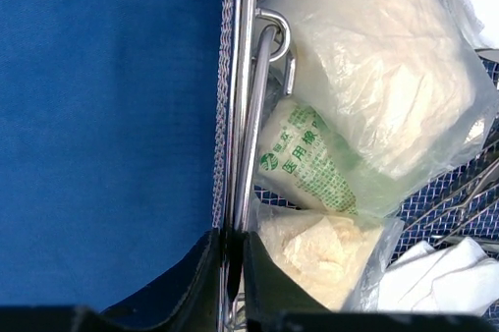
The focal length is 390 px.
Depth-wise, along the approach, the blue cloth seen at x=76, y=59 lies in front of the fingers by 75 mm.
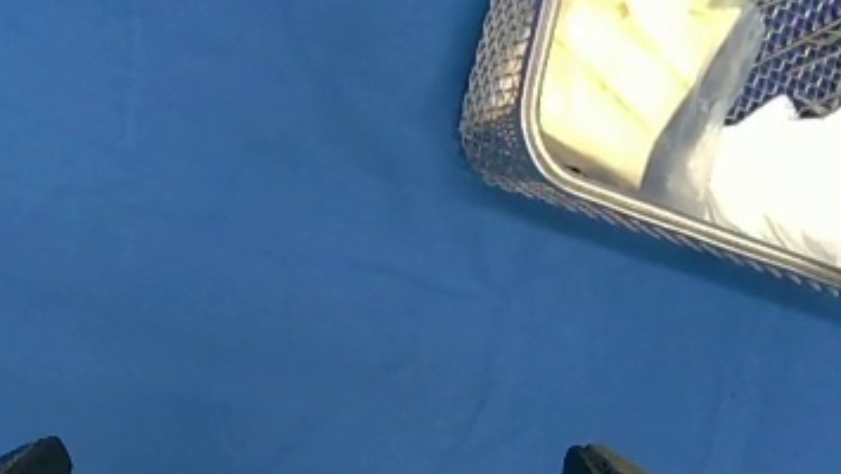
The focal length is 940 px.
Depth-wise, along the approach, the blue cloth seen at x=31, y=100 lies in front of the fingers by 179 mm.
